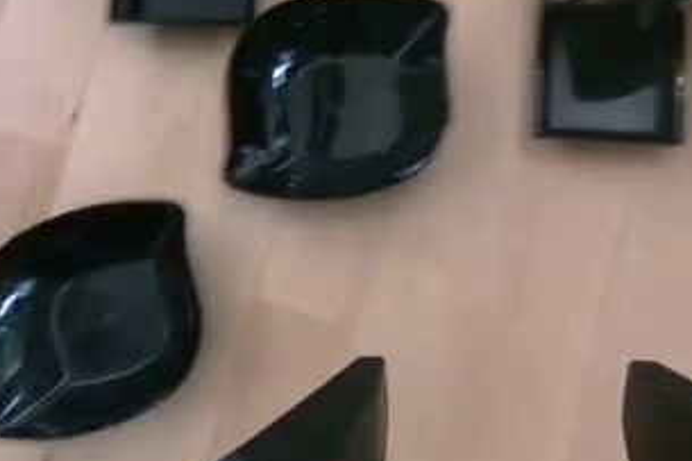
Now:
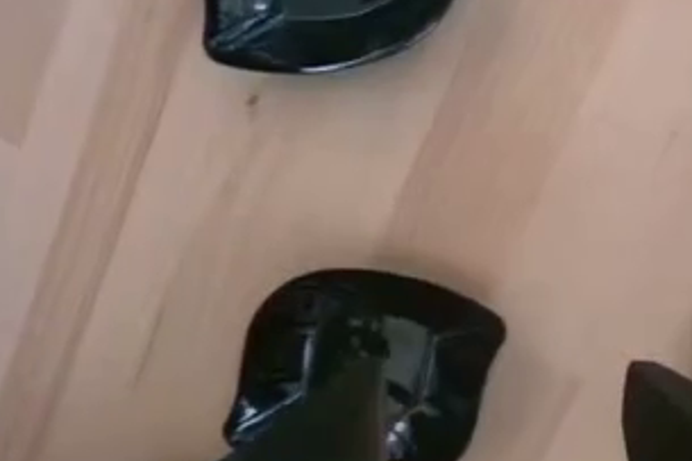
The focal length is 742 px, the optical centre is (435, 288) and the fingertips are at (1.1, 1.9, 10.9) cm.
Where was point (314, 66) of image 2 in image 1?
[86, 430]
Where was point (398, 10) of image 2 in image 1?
[165, 362]
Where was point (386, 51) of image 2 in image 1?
[147, 405]
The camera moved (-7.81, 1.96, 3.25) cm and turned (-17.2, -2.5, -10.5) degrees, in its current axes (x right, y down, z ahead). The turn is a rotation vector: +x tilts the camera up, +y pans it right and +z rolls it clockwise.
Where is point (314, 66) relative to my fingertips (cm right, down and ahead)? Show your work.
Match in image 1: (86, 430)
Lens distortion: small
Corrected for the turn = (86, 430) rotated by (17.2, 2.5, 10.5) degrees = (125, 144)
Disparity in x = 125 - 314 = -189 px
Pixels from centre = 125 - 435 = -310 px
Depth = (focal length × move right - pixels from centre × move ahead) / disparity = (742 × (-7.81) - (-310) × 3.25) / (-189) = (-5795.02 - (-1007.5)) / (-189) = -4787.52 / (-189) = 25.3 cm
Right of the camera = (x - centre x) × depth / focal length = (314 - 435) × 25.3 / 742 = -4.1 cm
Down from the camera = (y - centre y) × depth / focal length = (66 - 288) × 25.3 / 742 = -7.6 cm
From the fingertips = (right, down, depth) - fingertips = (-4.1, -7.6, 25.3) - (1.1, 1.9, 10.9) = (-5.2, -9.5, 14.4) cm
Between the fingers? no
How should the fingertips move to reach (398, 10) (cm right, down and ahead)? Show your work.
Match in image 1: (165, 362)
Lens distortion: small
Corrected for the turn = (165, 362) rotated by (17.2, 2.5, 10.5) degrees = (207, 90)
Disparity in x = 207 - 398 = -191 px
Pixels from centre = 207 - 435 = -228 px
Depth = (focal length × move right - pixels from centre × move ahead) / disparity = (742 × (-7.81) - (-228) × 3.25) / (-191) = (-5795.02 - (-741)) / (-191) = -5054.02 / (-191) = 26.5 cm
Right of the camera = (x - centre x) × depth / focal length = (398 - 435) × 26.5 / 742 = -1.3 cm
Down from the camera = (y - centre y) × depth / focal length = (10 - 288) × 26.5 / 742 = -9.9 cm
From the fingertips = (right, down, depth) - fingertips = (-1.3, -9.9, 26.5) - (1.1, 1.9, 10.9) = (-2.4, -11.8, 15.6) cm
Between the fingers? no
